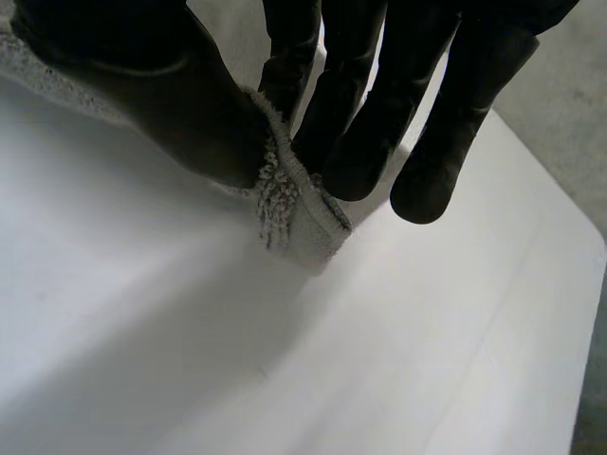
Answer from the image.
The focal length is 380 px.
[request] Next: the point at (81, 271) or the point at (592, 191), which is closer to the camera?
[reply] the point at (81, 271)
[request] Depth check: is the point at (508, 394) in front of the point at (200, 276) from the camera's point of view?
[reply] no
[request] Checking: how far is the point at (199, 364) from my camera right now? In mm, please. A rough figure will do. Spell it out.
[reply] two hundred eight millimetres
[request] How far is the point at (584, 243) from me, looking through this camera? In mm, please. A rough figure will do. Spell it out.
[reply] five hundred eighty-six millimetres
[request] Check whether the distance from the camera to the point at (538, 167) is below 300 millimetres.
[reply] no
